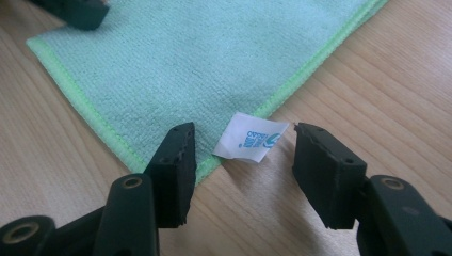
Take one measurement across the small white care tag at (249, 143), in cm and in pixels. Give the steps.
Real span ~ 1.7 cm
Edge pixels: (246, 160), (255, 117)
Apparent span = sqrt((255 - 246)**2 + (160 - 117)**2) = 44 px
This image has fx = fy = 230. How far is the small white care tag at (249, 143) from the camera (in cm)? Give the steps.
Depth = focal length * real span / apparent span = 230 * 1.7 / 44 = 8.9 cm
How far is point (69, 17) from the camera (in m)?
0.125
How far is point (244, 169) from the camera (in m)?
0.108
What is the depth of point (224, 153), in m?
0.092
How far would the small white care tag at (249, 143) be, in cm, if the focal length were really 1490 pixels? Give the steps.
Depth = focal length * real span / apparent span = 1490 * 1.7 / 44 = 57.6 cm
